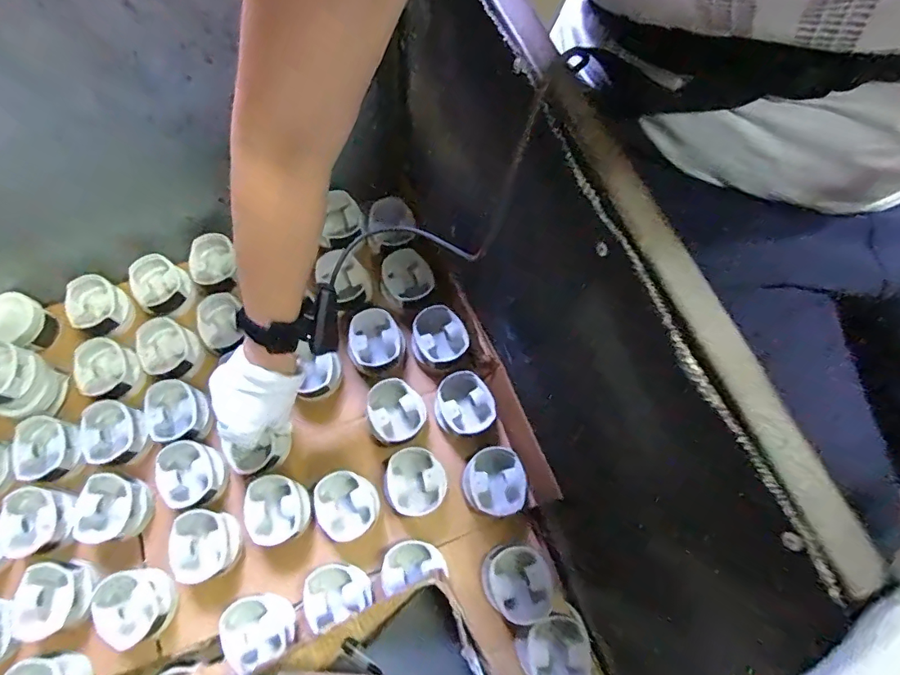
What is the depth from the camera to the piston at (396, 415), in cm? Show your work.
Edge pixels: (394, 378), (394, 445)
True span parallel to the image plane ≈ 8.5 cm
Span in pixels = 445 - 378 = 67 px
Focal length ≈ 480 px
Distance from the camera = focal length × true span / span in pixels = 480 × 8.5 / 67 = 60.9 cm
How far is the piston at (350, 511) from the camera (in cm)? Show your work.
Edge pixels: (346, 470), (346, 543)
True span parallel to the image plane ≈ 8.7 cm
Span in pixels = 543 - 470 = 73 px
Distance from the camera = focal length × true span / span in pixels = 480 × 8.7 / 73 = 57.2 cm
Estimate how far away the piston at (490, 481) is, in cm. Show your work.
Edge pixels: (495, 446), (495, 517)
True span parallel to the image plane ≈ 8.6 cm
Span in pixels = 517 - 446 = 71 px
Distance from the camera = focal length × true span / span in pixels = 480 × 8.6 / 71 = 58.1 cm
